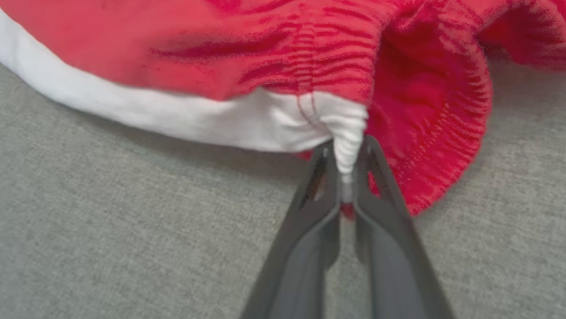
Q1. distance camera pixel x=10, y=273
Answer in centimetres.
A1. 16.6 centimetres.

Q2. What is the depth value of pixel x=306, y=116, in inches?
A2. About 4.1 inches from the camera.

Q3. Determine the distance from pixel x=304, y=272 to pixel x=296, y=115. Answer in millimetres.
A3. Straight line: 49 millimetres.

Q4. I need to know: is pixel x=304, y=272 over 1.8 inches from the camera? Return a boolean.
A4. True

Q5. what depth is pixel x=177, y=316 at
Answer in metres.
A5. Around 0.130 metres.

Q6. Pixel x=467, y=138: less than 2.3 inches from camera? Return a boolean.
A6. False

